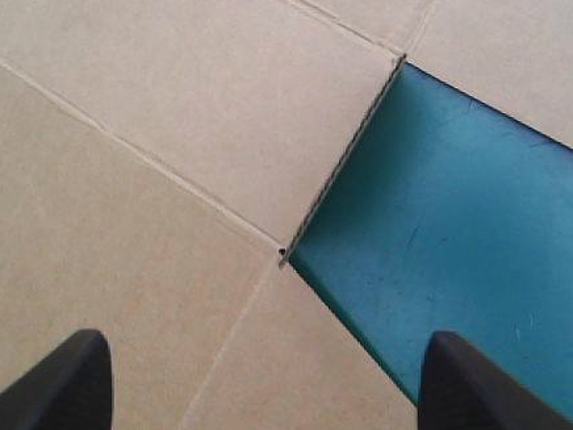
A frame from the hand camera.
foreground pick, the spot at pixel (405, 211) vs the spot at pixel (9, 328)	spot at pixel (405, 211)
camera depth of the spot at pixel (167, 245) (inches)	12.6
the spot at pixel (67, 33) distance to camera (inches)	13.1
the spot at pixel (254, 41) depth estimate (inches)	12.0
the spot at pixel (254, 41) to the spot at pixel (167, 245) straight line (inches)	4.2
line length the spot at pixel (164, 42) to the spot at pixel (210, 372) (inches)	6.5
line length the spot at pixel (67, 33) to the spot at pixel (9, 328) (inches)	6.3
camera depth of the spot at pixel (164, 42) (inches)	12.5
